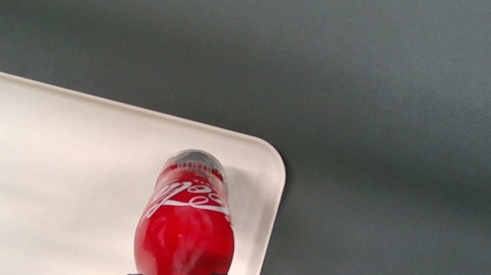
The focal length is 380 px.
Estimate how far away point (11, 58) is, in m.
0.364
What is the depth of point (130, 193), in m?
0.358
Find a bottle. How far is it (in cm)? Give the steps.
Position in the image: (185, 240)
Opposite edges: (137, 268), (226, 272)
Span in pixels = √((226 − 137)² + (272 − 268)²) = 89 px
True span ≈ 3.9 cm
Depth = focal length × true span ÷ span in pixels = 380 × 3.9 ÷ 89 = 16.7 cm
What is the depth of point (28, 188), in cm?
36.5
